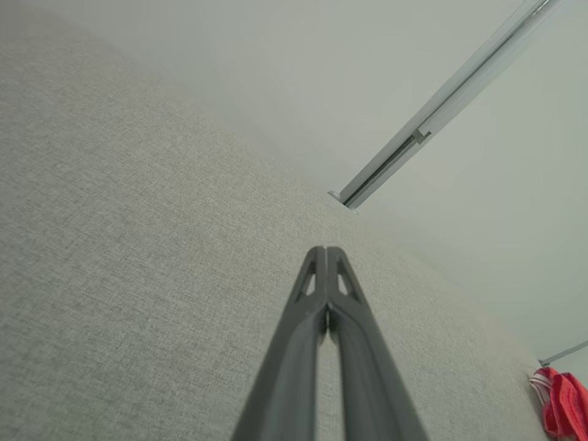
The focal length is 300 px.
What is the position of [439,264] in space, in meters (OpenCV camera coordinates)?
(0.442, 0.133, 0.856)

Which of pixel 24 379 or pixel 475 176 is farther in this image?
pixel 475 176

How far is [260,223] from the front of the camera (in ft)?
0.965

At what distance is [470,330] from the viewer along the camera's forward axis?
16.85 inches

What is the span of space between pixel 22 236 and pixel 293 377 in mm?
185

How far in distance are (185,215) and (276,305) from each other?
0.101 meters

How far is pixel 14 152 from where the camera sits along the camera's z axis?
204 mm

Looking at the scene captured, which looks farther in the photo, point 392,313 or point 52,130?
point 392,313

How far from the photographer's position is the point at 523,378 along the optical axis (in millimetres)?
434

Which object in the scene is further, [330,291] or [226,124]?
[226,124]

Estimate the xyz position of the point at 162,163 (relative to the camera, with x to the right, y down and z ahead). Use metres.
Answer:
(-0.111, -0.048, 0.273)

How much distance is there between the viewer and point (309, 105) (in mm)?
690

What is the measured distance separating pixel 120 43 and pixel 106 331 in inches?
28.14

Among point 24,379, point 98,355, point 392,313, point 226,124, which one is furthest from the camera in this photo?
point 226,124

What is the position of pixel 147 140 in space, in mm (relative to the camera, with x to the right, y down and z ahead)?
(-128, -71, 285)

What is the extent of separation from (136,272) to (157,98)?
234mm

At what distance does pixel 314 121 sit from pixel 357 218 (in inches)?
13.64

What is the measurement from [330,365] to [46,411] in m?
0.164

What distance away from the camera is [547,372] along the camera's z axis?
408mm

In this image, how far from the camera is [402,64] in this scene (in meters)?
0.616

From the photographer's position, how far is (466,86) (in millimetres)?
609

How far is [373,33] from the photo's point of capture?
0.596 metres

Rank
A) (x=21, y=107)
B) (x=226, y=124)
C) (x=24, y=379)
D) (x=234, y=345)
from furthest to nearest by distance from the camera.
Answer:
(x=226, y=124) → (x=21, y=107) → (x=234, y=345) → (x=24, y=379)
